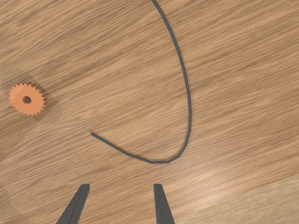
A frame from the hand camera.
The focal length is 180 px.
The left/right displacement of the gear at (23, 100) relative to the tool tip is 166 mm left.
Measured along the approach axis, the fingertips are short of the gear at (23, 100) by 183 mm.
